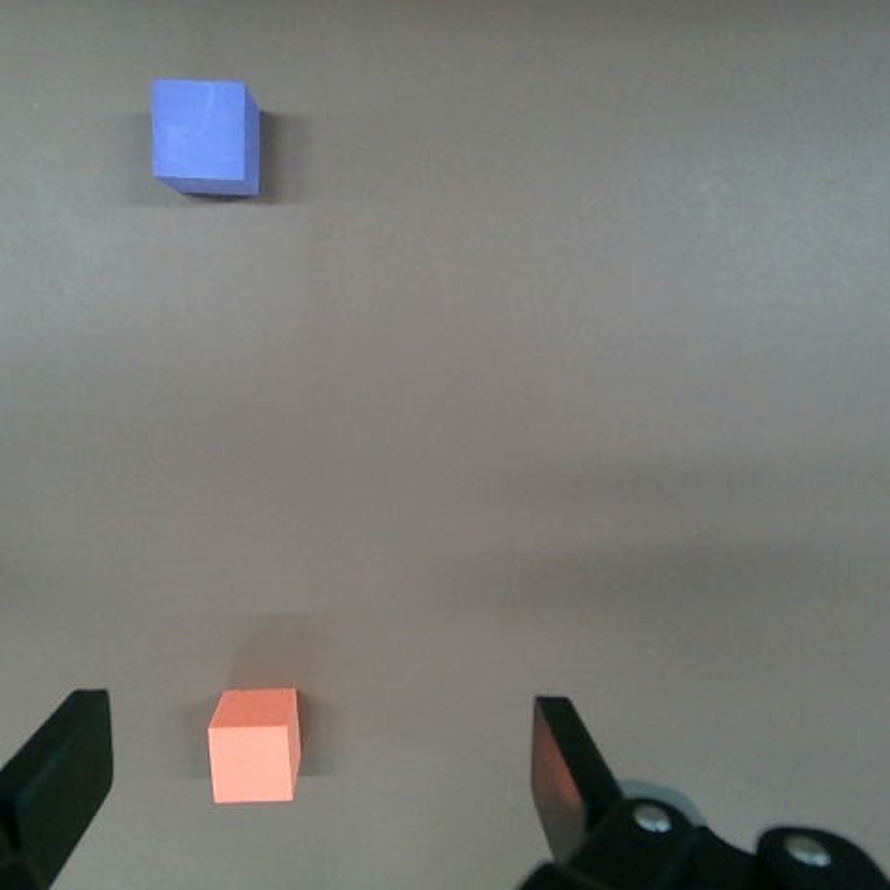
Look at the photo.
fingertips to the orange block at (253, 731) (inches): 16.2
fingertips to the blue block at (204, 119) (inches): 16.2
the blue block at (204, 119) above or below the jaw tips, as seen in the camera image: above
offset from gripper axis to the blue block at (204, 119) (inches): 3.8 to the left; 9.2 up
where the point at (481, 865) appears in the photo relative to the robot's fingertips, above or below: below
